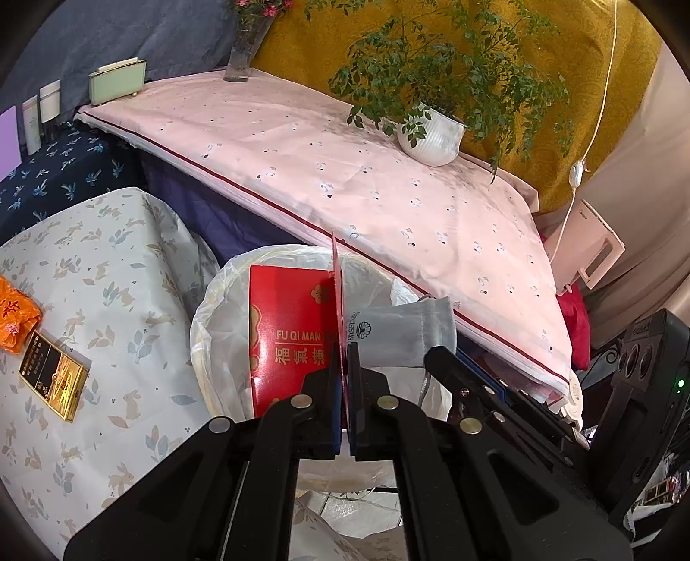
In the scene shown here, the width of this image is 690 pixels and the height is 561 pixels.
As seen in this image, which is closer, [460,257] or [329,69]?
[460,257]

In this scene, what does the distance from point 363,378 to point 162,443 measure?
16.8 cm

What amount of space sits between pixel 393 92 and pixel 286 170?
1.063 feet

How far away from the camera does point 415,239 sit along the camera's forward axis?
1.105 ft

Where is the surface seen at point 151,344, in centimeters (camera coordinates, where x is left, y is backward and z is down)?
(16.5, -17.6, 5.4)

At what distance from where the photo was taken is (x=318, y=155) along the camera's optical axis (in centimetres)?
41.8

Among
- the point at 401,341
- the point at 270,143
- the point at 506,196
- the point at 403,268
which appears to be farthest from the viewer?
the point at 506,196

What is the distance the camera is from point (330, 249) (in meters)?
0.30

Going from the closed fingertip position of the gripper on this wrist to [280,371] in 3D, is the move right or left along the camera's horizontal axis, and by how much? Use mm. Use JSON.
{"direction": "left", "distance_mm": 35}

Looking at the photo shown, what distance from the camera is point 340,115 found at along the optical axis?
2.103 ft

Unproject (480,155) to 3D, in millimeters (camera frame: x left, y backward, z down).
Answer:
(-435, -714, -405)

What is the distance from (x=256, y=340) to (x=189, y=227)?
0.65 m

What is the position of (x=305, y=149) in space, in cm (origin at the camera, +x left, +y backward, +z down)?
(7.1, -42.0, -22.8)

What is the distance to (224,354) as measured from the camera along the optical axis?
0.756ft

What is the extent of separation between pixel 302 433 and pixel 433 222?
383 mm

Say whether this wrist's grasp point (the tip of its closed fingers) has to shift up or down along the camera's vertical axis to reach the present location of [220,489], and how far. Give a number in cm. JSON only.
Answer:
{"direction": "down", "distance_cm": 1.7}

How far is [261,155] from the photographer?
1.113ft

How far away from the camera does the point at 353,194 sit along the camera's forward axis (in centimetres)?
36.0

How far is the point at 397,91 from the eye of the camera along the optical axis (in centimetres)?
44.3

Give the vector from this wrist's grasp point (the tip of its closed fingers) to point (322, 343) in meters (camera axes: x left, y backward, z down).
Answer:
(0.013, -0.012, 0.000)

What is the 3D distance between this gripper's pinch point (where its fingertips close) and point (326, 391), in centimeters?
4.2

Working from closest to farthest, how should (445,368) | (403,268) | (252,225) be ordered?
(445,368) → (403,268) → (252,225)

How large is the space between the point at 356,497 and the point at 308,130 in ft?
3.54

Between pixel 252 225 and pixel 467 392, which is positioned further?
pixel 252 225

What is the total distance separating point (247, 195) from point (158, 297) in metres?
0.17

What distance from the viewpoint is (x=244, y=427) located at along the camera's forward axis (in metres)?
0.07

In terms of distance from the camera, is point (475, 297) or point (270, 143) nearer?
point (475, 297)
